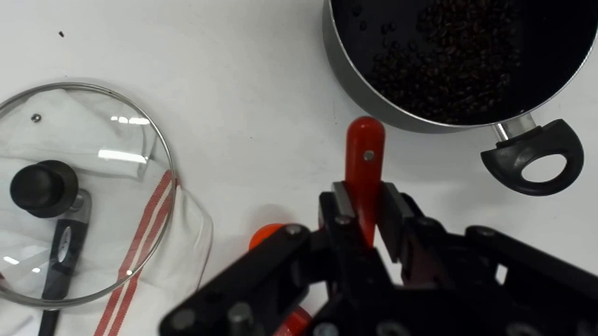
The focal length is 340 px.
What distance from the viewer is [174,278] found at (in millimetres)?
386

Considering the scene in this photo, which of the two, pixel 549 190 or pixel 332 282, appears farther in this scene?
pixel 549 190

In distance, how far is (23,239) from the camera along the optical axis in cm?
37.9

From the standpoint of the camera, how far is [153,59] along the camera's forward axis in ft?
1.320

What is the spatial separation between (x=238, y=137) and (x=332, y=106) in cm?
11.7

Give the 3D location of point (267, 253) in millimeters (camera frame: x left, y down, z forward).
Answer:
(10, 27, 109)

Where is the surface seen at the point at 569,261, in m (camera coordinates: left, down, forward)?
(-0.316, 0.109, 0.402)

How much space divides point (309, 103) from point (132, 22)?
0.229m

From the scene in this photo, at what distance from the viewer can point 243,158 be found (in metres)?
0.402

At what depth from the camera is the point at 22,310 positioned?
37.6cm

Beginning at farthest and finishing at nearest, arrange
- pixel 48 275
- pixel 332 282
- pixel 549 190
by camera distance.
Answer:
pixel 48 275
pixel 549 190
pixel 332 282

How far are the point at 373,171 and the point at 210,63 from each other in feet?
1.010

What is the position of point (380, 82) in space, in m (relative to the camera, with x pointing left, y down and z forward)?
(-0.093, -0.099, 0.391)

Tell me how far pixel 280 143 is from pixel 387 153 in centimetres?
12.6

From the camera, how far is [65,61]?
0.399m

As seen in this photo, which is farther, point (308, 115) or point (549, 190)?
point (308, 115)

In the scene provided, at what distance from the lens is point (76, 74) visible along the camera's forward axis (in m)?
0.399

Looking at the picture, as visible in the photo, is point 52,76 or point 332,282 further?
point 52,76

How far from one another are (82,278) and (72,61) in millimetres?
250

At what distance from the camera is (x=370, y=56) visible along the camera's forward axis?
1.299 feet

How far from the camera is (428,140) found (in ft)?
1.318

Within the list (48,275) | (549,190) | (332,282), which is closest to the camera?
(332,282)

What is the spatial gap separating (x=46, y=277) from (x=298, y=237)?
0.388m
